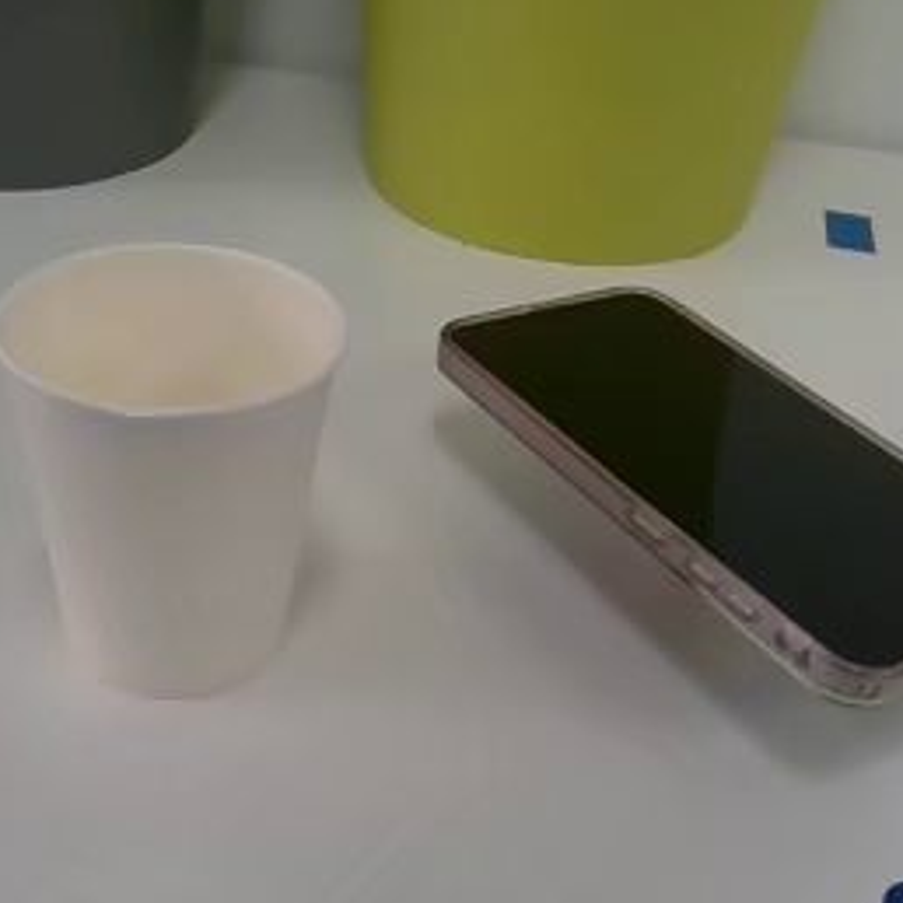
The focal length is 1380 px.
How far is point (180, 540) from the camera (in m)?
0.276
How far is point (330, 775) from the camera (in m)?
0.295
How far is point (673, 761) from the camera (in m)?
0.306
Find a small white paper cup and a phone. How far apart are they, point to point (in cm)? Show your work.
Small white paper cup: pixel (169, 442), depth: about 25.7 cm
Phone: pixel (841, 558), depth: about 31.0 cm
Offset across the image: about 14.5 cm
Depth offset = 31.0 - 25.7 = 5.3 cm
Straight-line distance = sqrt(offset across the image^2 + depth offset^2) = sqrt(14.5^2 + 5.3^2) = 15.4 cm
